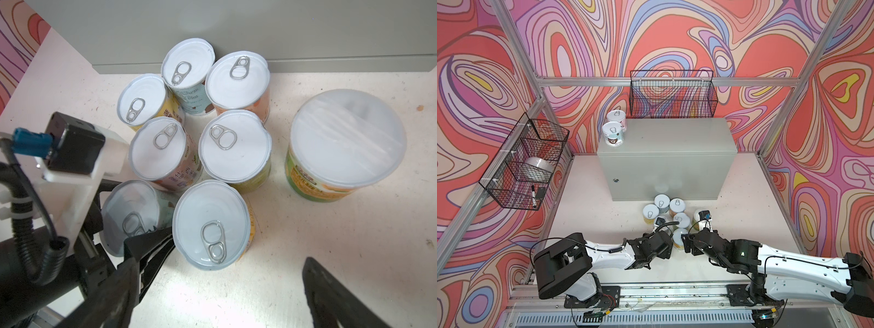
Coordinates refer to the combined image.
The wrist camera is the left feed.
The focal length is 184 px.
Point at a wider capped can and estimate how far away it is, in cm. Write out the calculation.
Pixel: (346, 142)
Endpoints: (318, 94), (361, 187)
Size in the image = sqrt((361 - 318)^2 + (187 - 94)^2) = 102 px
Physical size ≈ 7.5 cm
Depth = focal length * physical size / size in the image = 184 * 7.5 / 102 = 13.5 cm
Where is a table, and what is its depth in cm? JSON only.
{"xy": [363, 241], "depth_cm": 18.4}
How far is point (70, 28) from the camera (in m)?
0.290
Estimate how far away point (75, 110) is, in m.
0.372
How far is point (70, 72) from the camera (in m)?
0.420
